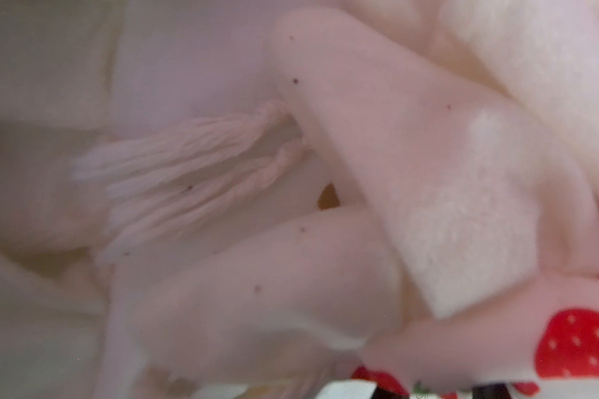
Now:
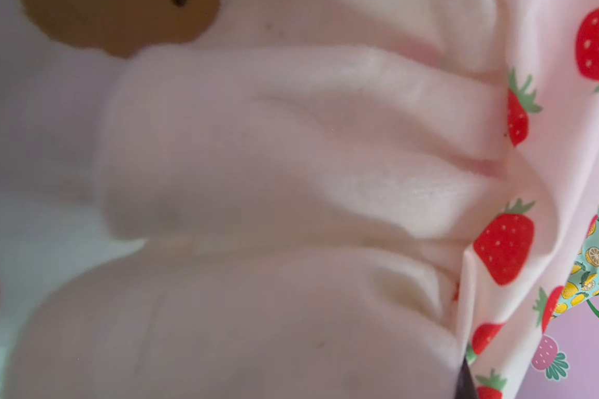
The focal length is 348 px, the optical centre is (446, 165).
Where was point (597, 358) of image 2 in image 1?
out of view
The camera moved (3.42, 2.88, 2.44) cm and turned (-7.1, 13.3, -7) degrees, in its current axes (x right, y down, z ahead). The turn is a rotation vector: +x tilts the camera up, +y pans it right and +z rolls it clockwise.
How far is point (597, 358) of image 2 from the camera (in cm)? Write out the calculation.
Match in image 1: out of view, so can't triangulate
Depth by eye: about 68.7 cm
